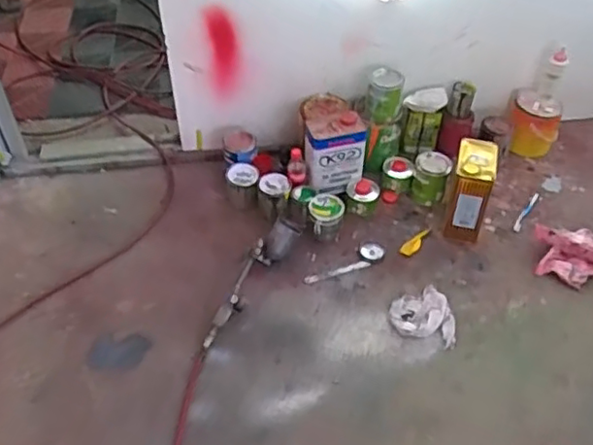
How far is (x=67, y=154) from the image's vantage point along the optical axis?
225.7 cm

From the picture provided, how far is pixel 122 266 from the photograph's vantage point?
1.964m

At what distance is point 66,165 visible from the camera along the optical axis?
222.4cm

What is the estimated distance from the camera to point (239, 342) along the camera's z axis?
1703mm

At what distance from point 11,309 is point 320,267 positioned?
91.4 cm

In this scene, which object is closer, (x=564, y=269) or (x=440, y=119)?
(x=564, y=269)

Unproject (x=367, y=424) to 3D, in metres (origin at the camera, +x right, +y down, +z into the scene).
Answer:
(0.171, 0.485, 1.542)

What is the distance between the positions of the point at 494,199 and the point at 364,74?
60.8cm

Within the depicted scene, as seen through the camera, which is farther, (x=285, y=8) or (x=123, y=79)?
(x=123, y=79)

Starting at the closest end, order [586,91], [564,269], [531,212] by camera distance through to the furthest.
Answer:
1. [564,269]
2. [531,212]
3. [586,91]

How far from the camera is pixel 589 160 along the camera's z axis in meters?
2.358

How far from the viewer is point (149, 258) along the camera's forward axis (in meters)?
1.963

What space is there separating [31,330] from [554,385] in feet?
4.630

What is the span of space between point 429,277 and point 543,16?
99.5cm

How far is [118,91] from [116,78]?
61 mm

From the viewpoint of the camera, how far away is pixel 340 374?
164.2 cm

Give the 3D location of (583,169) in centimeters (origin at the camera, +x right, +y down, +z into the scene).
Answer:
(103.9, -19.1, 231.2)

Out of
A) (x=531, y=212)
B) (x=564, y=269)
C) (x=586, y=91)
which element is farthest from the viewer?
(x=586, y=91)

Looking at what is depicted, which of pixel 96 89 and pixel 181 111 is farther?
pixel 96 89

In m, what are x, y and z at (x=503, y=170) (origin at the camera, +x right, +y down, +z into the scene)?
(0.733, -0.184, 2.268)

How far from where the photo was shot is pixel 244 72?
2.086 metres

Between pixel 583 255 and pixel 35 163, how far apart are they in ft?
5.972

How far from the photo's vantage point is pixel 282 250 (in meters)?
1.864
